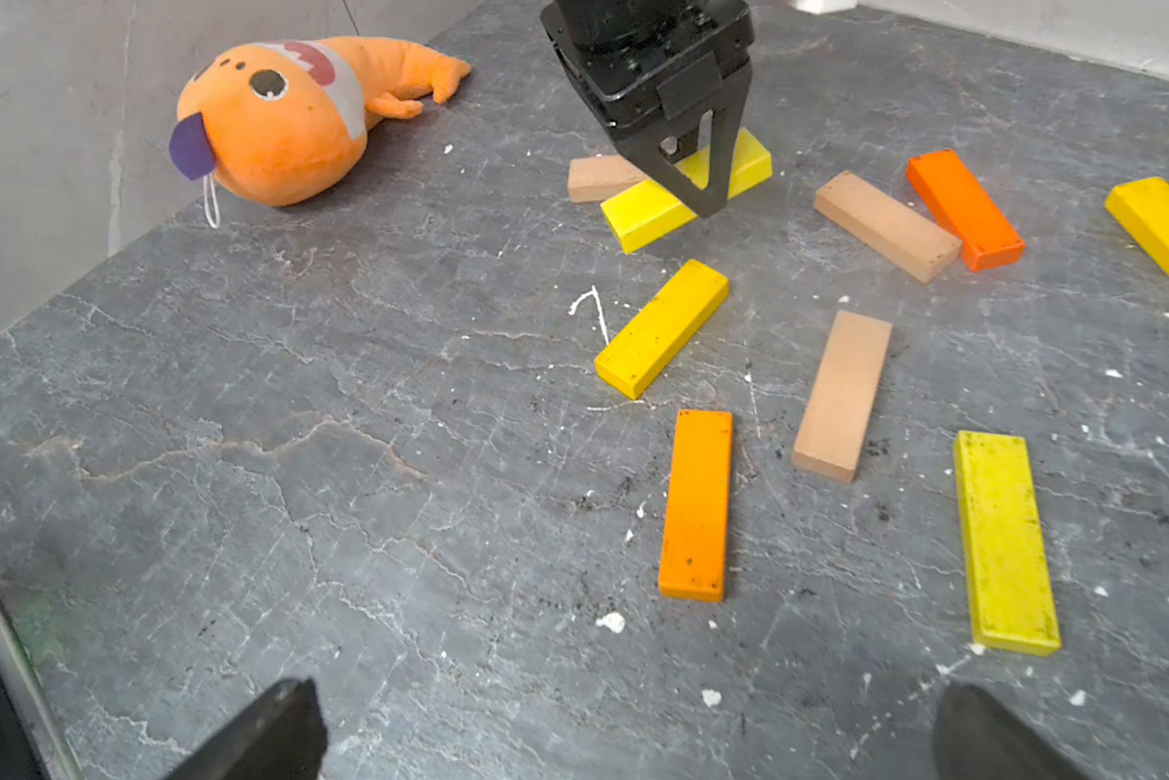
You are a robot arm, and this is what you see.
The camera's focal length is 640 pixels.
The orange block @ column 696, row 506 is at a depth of 30 centimeters.
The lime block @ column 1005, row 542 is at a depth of 28 centimeters.
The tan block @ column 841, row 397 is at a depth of 33 centimeters.
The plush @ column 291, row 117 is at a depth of 44 centimeters.
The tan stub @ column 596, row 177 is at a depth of 45 centimeters.
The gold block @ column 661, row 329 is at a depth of 36 centimeters.
